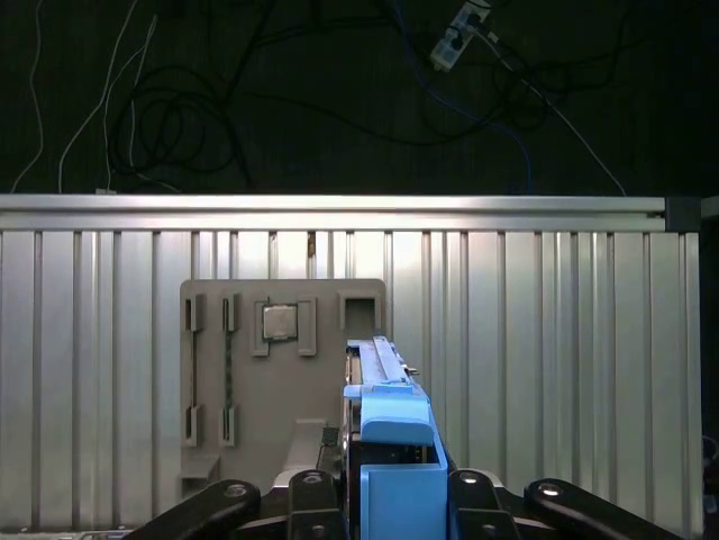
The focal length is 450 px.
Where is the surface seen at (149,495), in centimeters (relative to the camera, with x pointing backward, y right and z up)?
(-45.0, -21.5, -22.4)

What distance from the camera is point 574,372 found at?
47.2 cm

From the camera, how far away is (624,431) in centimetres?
47.2

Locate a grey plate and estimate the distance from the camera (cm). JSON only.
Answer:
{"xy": [287, 393], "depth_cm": 44.9}

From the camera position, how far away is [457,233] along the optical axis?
1.544 feet

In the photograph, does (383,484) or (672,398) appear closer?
(383,484)

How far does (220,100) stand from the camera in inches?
51.29

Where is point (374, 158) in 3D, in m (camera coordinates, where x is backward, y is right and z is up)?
(-1.317, 0.043, 0.350)

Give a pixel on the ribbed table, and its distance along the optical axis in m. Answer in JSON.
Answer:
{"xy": [561, 338], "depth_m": 0.472}

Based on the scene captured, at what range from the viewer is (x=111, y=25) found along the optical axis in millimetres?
1305

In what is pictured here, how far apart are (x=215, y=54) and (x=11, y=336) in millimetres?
1120

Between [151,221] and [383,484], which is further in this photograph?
[151,221]

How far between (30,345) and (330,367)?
1.007ft

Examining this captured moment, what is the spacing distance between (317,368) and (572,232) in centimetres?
30.8

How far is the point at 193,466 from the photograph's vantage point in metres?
0.422

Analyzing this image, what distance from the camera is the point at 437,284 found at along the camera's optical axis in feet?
1.537

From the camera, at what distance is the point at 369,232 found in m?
0.466

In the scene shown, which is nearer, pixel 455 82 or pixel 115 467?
pixel 115 467

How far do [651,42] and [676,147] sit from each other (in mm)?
335
